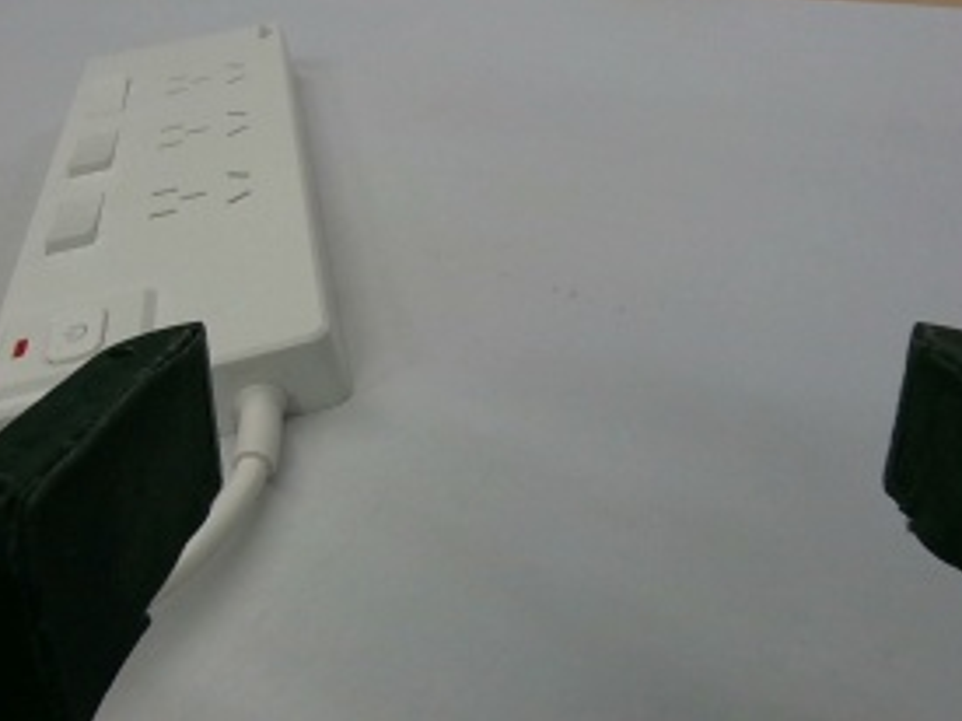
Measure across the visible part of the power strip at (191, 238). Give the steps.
True size ≈ 8.6 cm
Edges: (14, 273), (312, 215)
Size in pixels = √((312 − 14)² + (273 − 215)²) = 304 px
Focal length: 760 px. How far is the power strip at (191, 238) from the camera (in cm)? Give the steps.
Distance = focal length × true size / size in pixels = 760 × 8.6 / 304 = 21.5 cm
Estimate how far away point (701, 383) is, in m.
0.189
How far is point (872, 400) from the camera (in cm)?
17.9
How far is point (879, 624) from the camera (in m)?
0.141
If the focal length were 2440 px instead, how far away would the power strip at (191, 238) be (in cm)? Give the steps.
Distance = focal length × true size / size in pixels = 2440 × 8.6 / 304 = 69.0 cm
